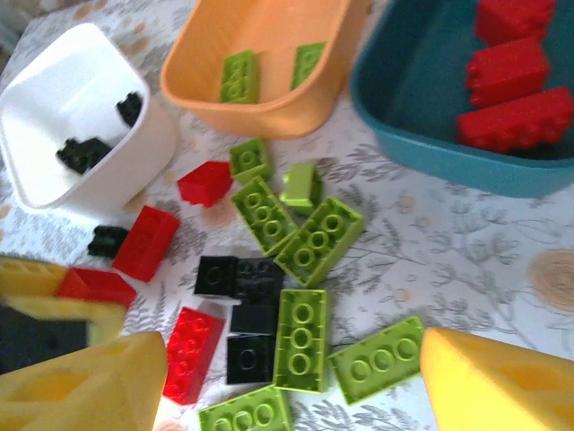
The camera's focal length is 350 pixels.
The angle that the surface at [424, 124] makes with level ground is 1°.
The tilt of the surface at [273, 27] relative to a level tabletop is 1°.
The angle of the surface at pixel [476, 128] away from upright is 90°.
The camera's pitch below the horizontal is 59°.
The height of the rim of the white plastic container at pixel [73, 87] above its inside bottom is 6 centimeters.
